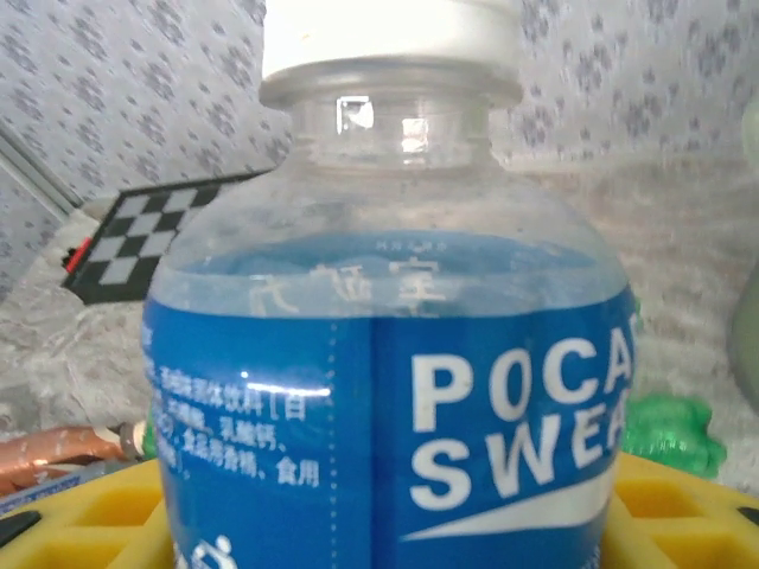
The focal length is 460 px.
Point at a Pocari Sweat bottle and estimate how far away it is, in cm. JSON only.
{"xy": [388, 332], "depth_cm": 5.0}
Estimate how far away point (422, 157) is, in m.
0.070
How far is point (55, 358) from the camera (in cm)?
56.4
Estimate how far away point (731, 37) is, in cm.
45.1
